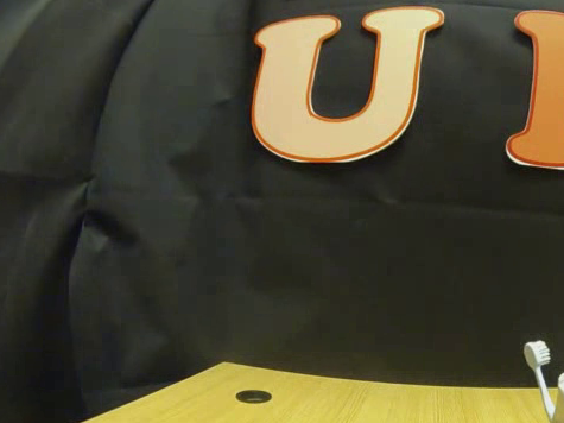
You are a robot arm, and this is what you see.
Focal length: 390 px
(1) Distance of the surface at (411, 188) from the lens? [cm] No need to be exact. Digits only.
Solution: 53
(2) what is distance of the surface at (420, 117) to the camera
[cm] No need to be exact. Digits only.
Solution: 52
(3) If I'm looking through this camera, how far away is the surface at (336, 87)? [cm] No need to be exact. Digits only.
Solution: 56
